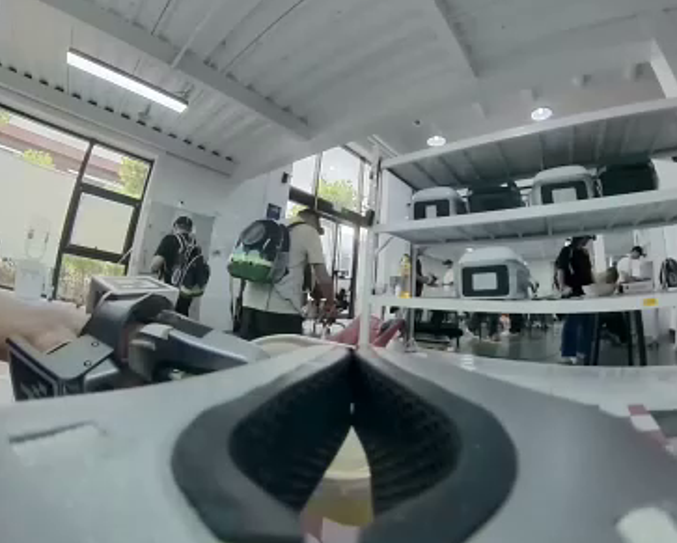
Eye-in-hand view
Query: So how far away from us is the spot at (573, 200) in this picture?
Result: 3.8 ft.
Query: So how far away from us is the spot at (230, 66) in this picture?
Result: 7.4 ft.
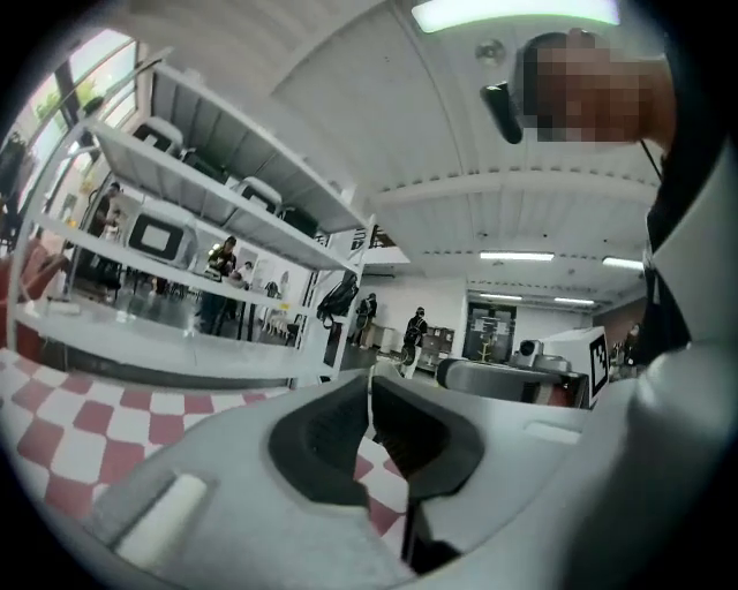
Query: So how far away from us is the spot at (519, 217) in this picture?
Result: 7.0 ft.
Query: So how far away from us is the spot at (318, 181) in this picture?
Result: 3.7 ft.
